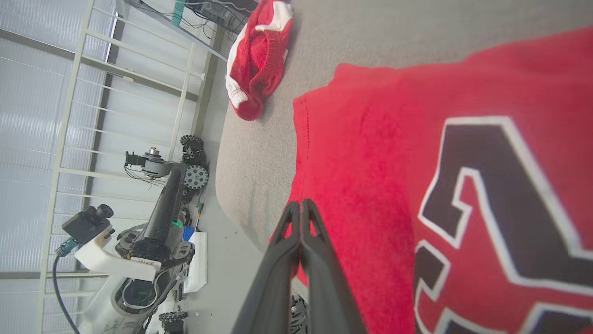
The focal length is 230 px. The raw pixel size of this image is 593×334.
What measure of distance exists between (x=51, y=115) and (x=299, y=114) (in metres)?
2.704

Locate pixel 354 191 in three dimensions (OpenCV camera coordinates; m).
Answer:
(0.036, 0.016, 0.143)

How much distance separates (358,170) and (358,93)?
1.85 inches

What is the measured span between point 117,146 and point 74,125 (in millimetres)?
369

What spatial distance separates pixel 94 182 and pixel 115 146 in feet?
1.255

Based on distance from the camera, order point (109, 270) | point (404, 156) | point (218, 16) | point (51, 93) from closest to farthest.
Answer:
point (404, 156), point (109, 270), point (218, 16), point (51, 93)

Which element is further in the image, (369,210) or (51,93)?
(51,93)

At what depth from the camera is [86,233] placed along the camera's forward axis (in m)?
0.252

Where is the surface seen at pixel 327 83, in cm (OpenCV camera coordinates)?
(3.0, -8.1, 22.7)

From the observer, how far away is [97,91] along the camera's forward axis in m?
2.032

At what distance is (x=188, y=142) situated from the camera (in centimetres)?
229.1

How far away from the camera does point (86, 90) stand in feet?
6.509

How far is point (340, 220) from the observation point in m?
0.150

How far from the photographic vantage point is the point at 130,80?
2.162m

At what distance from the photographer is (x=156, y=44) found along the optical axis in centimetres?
216.8

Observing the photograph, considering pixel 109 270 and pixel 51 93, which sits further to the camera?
pixel 51 93

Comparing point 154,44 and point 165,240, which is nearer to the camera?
point 165,240

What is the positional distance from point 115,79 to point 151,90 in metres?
0.301

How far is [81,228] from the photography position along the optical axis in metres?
0.251

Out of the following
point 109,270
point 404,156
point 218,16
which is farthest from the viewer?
point 218,16

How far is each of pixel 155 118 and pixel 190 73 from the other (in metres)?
0.567

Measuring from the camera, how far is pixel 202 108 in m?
2.369

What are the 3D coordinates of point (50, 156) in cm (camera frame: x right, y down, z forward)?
(-214.2, -9.1, 193.4)
